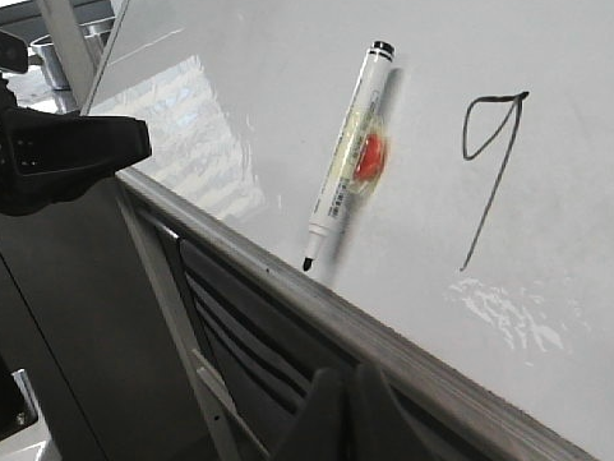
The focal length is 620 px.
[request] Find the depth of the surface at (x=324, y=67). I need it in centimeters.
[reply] It's about 43.3 centimeters away.
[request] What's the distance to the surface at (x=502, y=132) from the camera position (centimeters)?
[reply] Around 30.2 centimeters.
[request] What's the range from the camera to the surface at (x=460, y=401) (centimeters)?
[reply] 27.7 centimeters from the camera.
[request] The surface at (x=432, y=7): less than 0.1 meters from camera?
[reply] No.
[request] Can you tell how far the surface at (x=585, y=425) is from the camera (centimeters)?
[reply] Depth: 23.6 centimeters.
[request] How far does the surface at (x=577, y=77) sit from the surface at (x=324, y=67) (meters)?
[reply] roughly 0.195 meters
